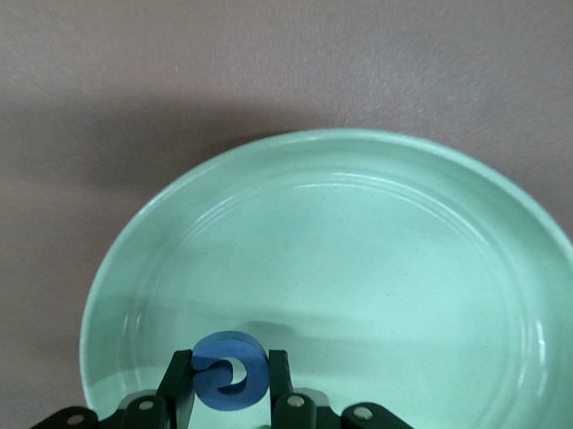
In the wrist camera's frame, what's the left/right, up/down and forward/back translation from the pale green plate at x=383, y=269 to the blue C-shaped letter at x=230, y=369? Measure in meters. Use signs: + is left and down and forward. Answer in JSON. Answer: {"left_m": 0.062, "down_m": 0.038, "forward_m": -0.009}
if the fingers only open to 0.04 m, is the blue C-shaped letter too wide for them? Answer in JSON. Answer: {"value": false}
